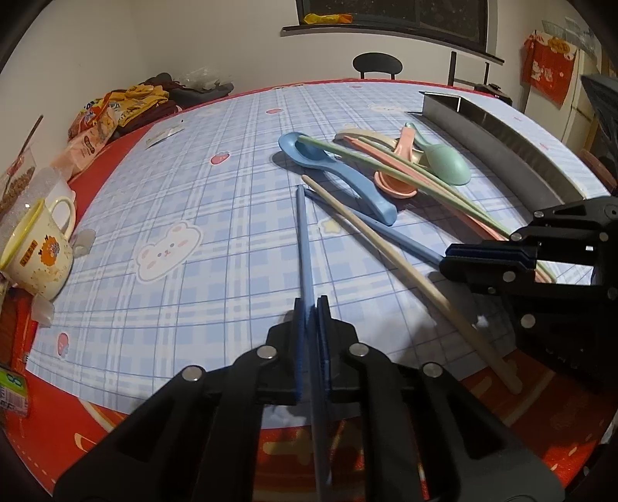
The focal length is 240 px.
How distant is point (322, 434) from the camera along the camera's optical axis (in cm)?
8.6

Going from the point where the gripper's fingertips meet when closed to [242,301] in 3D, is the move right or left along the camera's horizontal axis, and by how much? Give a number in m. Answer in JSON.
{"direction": "left", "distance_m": 0.040}

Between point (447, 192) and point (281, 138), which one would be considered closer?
point (447, 192)

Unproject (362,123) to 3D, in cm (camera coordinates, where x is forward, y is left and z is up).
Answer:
(28.9, -7.2, 17.1)

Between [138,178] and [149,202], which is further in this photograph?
[138,178]

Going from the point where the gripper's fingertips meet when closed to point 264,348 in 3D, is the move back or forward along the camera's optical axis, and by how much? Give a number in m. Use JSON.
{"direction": "back", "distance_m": 0.050}

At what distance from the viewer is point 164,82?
689mm

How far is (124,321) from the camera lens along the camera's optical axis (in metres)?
0.132

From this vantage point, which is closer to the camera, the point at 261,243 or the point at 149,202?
the point at 261,243

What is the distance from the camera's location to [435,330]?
11.5cm

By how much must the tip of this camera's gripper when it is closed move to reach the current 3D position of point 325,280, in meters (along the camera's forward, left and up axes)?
(0.013, -0.010, 0.015)

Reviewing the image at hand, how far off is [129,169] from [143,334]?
31.6 cm

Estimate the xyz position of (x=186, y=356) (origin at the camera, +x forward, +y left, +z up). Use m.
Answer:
(0.117, 0.073, -0.064)

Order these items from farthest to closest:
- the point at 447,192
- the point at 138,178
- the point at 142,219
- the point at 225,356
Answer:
the point at 138,178 → the point at 142,219 → the point at 447,192 → the point at 225,356

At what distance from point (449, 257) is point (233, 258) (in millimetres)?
142

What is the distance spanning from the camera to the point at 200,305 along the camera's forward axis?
0.139 meters

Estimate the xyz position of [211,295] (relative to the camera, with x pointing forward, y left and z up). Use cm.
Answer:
(14.3, 6.3, -3.0)

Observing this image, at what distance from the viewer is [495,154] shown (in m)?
0.193

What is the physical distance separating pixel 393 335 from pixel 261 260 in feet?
0.314

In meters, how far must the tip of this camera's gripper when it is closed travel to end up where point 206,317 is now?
0.064

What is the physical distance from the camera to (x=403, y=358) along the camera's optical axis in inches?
4.29

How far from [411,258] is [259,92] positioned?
0.530 meters

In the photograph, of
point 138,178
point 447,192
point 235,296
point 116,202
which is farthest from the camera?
point 138,178

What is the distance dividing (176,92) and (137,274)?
937 millimetres

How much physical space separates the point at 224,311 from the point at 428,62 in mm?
1637

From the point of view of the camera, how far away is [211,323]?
5.13 inches

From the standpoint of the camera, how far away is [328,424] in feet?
0.300
